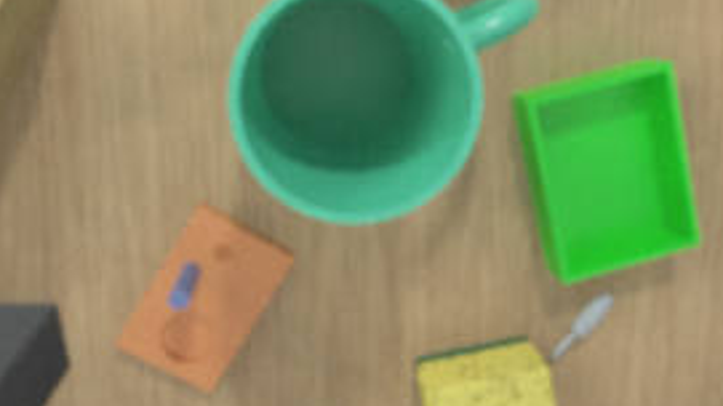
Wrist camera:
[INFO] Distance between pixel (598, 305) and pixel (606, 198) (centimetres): 5 centimeters
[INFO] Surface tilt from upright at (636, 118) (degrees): 89°
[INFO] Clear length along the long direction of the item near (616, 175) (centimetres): 8 centimeters
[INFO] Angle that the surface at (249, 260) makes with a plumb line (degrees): 90°
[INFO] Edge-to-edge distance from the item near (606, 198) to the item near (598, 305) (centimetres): 2 centimeters
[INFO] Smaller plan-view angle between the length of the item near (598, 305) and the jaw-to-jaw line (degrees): 48°
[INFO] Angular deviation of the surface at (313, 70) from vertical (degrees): 90°
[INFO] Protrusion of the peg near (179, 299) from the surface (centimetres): 3 centimeters
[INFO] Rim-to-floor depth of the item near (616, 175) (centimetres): 2 centimeters
